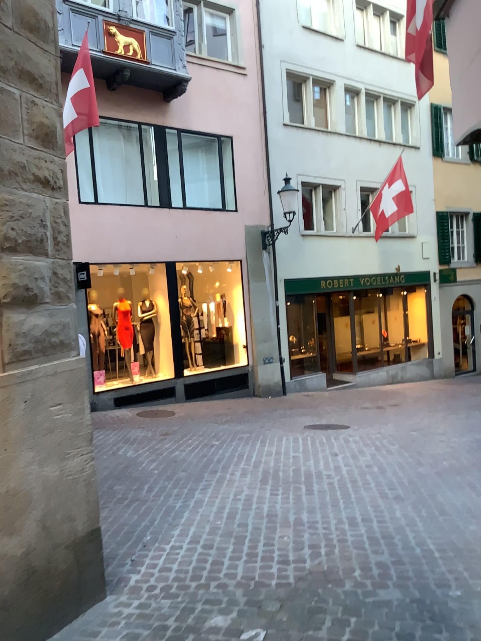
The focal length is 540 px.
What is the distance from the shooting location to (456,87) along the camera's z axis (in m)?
3.55

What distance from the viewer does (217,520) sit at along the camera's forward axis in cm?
410

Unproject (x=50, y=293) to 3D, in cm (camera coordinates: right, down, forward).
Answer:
(-98, -11, 276)

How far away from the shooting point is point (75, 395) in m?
2.89

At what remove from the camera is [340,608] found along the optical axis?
9.18 feet

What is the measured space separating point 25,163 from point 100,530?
2743 millimetres

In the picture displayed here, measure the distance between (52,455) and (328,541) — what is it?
2.01 meters

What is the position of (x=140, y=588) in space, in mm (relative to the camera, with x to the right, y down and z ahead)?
(-581, 1613, 3141)

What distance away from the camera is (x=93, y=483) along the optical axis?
306 centimetres

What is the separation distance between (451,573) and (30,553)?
2.39 metres

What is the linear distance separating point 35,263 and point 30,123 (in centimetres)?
71

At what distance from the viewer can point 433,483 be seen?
15.7ft

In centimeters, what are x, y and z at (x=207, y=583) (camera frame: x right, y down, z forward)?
(-19, 159, 315)

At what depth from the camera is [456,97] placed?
3.57 metres

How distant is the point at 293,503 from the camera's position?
4414mm

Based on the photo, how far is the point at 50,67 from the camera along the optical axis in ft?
9.35
